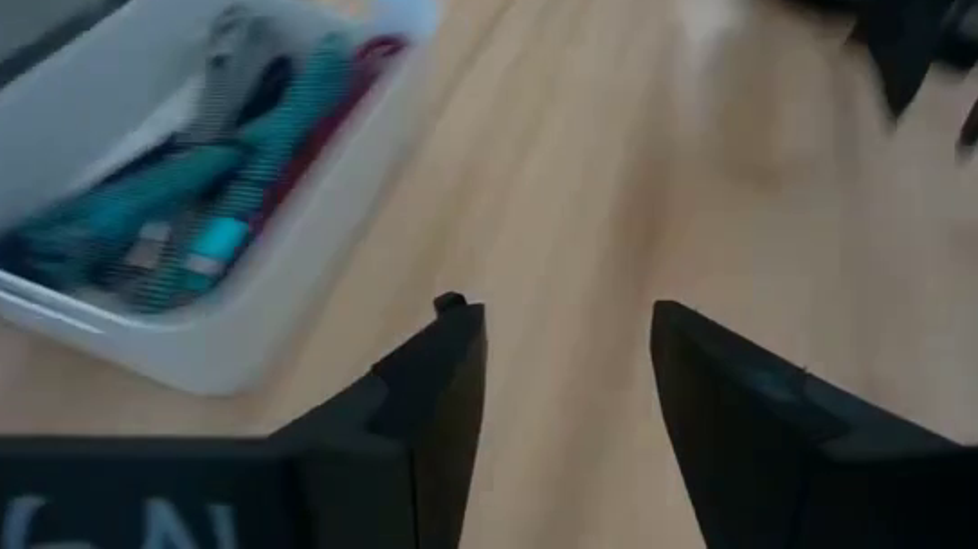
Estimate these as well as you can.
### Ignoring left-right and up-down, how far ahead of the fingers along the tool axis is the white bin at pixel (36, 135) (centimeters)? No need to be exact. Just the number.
14

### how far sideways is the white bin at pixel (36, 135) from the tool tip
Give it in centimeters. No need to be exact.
21 left

